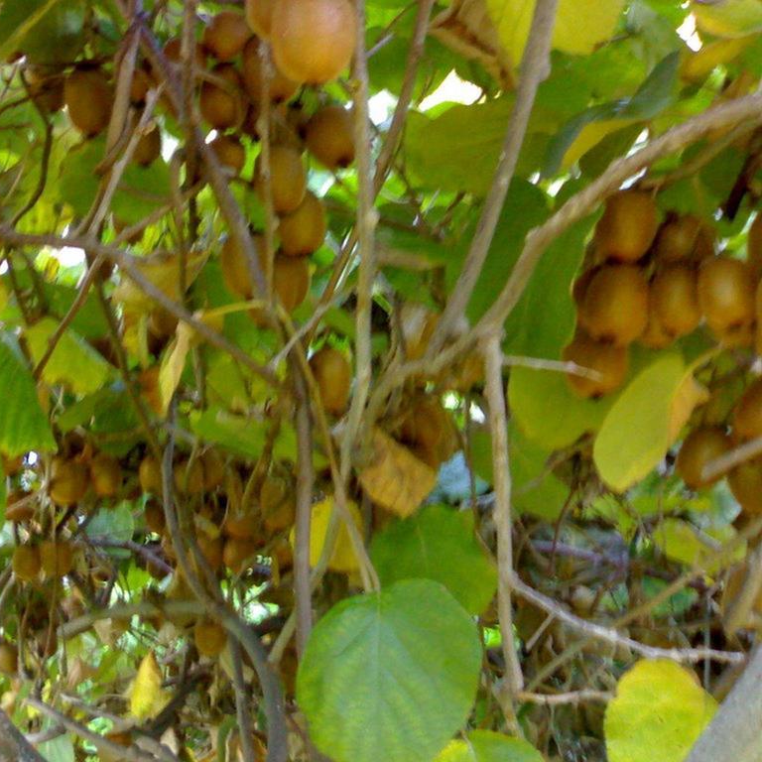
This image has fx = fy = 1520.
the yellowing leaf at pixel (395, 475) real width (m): 0.067
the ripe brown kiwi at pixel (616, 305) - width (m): 0.051
